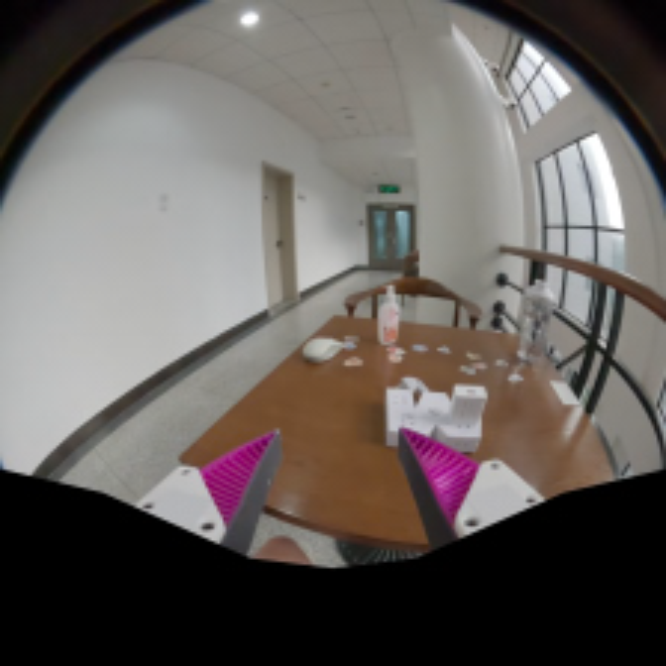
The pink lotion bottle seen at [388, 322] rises 137 millimeters from the work surface.
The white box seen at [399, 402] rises 34 millimeters from the work surface.
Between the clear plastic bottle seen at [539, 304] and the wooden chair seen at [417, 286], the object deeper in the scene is the wooden chair.
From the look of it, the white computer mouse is 582 millimeters from the camera.
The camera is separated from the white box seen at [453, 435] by 300 millimeters.
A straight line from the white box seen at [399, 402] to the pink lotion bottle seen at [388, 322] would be 292 millimeters long.
